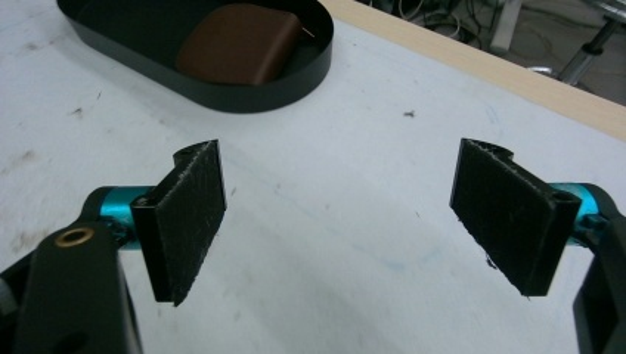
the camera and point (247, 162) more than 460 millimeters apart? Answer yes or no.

no

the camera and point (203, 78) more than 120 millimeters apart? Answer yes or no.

yes

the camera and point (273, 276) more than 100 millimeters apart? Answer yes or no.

yes

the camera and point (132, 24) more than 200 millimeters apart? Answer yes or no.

yes

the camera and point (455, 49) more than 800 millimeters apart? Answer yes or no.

no

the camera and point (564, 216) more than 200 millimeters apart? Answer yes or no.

no

